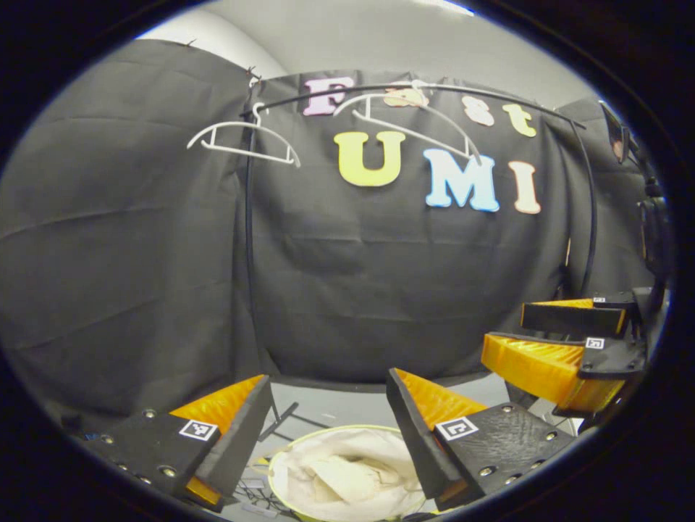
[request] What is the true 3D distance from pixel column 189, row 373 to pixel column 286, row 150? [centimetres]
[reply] 119.3
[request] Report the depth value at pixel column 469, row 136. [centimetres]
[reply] 78.3
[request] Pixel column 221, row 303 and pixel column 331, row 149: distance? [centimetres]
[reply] 90.3
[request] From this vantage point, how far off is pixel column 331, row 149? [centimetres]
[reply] 87.0
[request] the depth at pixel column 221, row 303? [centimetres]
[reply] 90.8
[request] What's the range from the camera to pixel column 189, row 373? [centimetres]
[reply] 70.3
